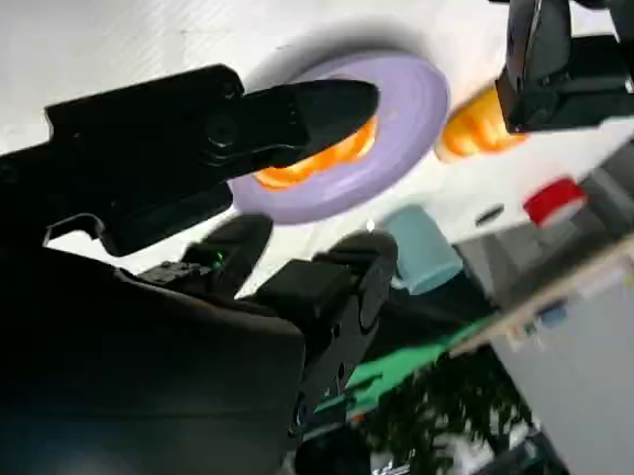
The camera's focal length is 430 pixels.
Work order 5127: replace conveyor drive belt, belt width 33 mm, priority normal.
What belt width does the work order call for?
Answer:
The work order calls for a belt width of 33 mm.
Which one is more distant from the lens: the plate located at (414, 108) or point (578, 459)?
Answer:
Point (578, 459) is the more distant one.
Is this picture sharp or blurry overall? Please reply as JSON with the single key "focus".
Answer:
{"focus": "blurry"}
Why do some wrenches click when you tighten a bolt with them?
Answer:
A click-type torque wrench clicks to let you know the bolt has reached the torque you set.
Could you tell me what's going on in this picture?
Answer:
Dark robotic gripper parts reach over a white tabletop that holds a purple plate with something orange on it, a blue-grey cup and a few other colourful items.
